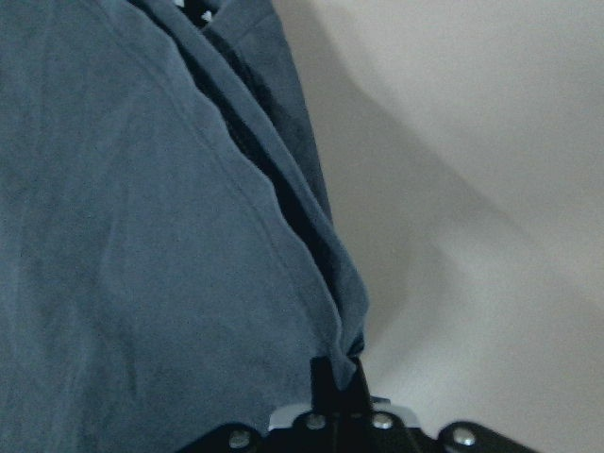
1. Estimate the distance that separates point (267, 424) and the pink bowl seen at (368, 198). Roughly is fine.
Not in frame
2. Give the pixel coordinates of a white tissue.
Not in frame
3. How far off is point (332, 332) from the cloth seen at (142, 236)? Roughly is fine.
10 cm
